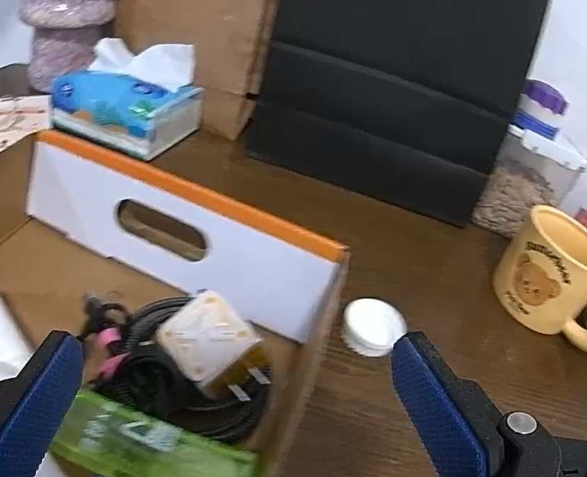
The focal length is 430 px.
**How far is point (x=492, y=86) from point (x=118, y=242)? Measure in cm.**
34.9 cm

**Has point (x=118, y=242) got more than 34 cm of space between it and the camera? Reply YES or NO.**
NO

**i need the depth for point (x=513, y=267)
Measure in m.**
0.342 m

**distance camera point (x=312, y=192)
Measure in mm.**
420 mm

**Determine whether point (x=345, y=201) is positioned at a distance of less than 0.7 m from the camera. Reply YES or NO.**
YES

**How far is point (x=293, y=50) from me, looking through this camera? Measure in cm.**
38.1 cm

